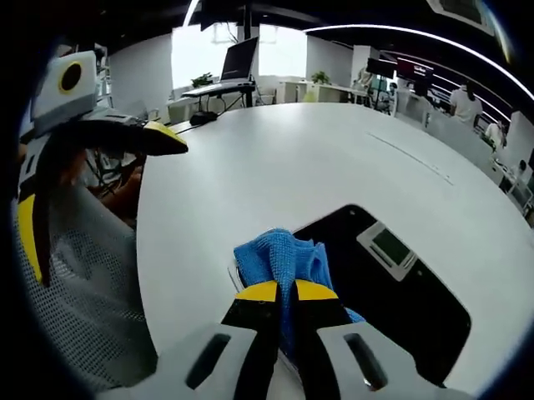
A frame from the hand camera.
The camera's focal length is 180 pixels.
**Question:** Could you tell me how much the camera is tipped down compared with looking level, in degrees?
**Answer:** 41°.

